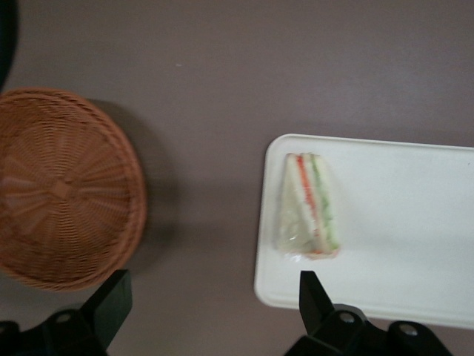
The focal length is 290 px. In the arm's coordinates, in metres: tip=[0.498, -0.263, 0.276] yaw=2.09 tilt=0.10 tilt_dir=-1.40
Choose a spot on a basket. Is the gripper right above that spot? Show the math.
Basket: at (72, 196)
Spot straight below the gripper: (246, 192)
Offset right in the image ≈ -0.266 m
Offset up in the image ≈ -0.004 m
Image right, in the arm's axes = (cos(yaw), sin(yaw)) = (cos(2.09), sin(2.09)) = (-0.496, 0.868)
Image up, in the arm's axes = (-sin(yaw), cos(yaw)) = (-0.868, -0.496)
Move = offset right × image right + offset up × image up = -0.266 × (-0.496, 0.868) + (-0.004) × (-0.868, -0.496) = (0.135, -0.229) m
Target = tip + move = (0.498, -0.263) + (0.135, -0.229) = (0.633, -0.492) m
Distance to move = √(0.135² + (-0.229)²) = 0.266 m
Lined up (within 0.02 m)? 0.266 ≥ 0.02, so no
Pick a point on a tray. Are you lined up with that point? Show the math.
Tray: at (402, 196)
Spot straight below the gripper: (246, 192)
Offset right in the image ≈ 0.223 m
Offset up in the image ≈ -0.004 m
Image right, in the arm's axes = (cos(yaw), sin(yaw)) = (cos(2.09), sin(2.09)) = (-0.496, 0.868)
Image up, in the arm's axes = (-sin(yaw), cos(yaw)) = (-0.868, -0.496)
Move = offset right × image right + offset up × image up = 0.223 × (-0.496, 0.868) + (-0.004) × (-0.868, -0.496) = (-0.107, 0.196) m
Target = tip + move = (0.498, -0.263) + (-0.107, 0.196) = (0.391, -0.067) m
Distance to move = √((-0.107)² + 0.196²) = 0.223 m
Lined up (within 0.02 m)? 0.223 ≥ 0.02, so no
